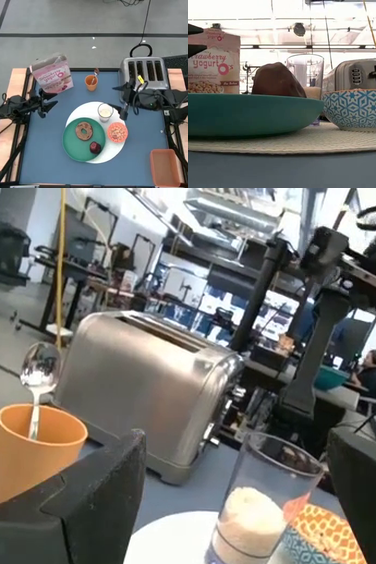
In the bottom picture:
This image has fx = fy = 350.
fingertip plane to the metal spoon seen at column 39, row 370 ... 24.6 cm.
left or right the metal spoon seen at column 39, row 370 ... Left.
